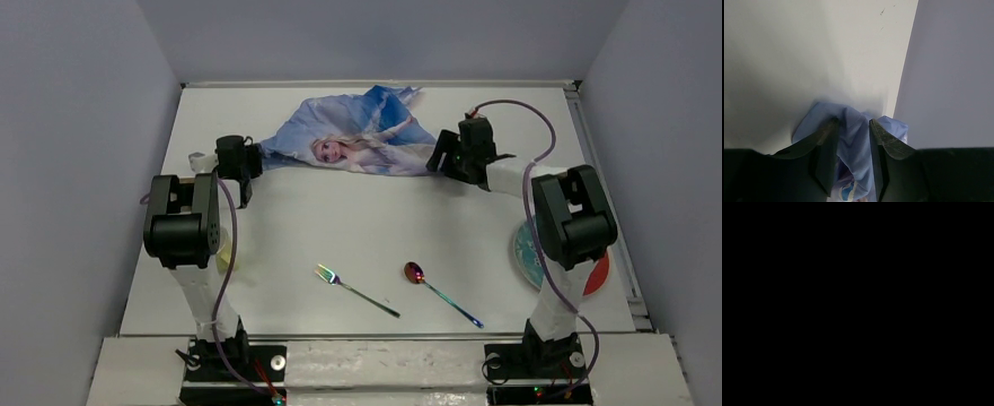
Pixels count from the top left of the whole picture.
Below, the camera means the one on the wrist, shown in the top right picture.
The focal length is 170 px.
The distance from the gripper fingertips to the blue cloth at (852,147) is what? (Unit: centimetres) 2.7 cm
